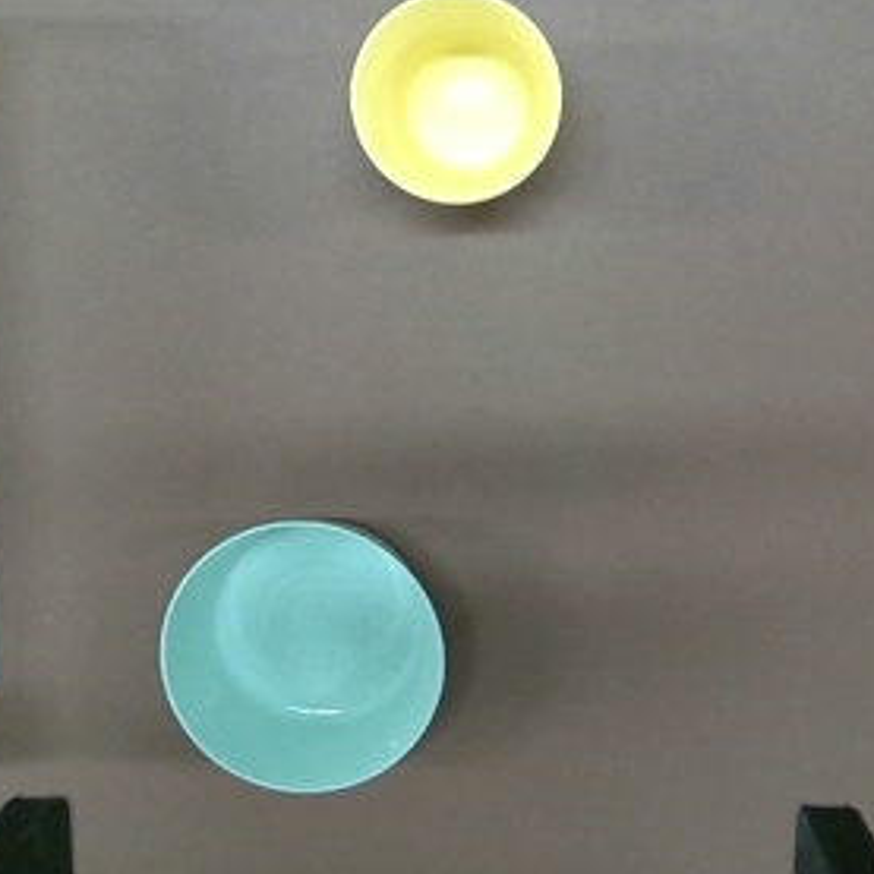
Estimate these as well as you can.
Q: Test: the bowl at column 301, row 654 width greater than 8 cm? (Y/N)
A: Y
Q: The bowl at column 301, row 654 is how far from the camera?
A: Around 55.4 cm.
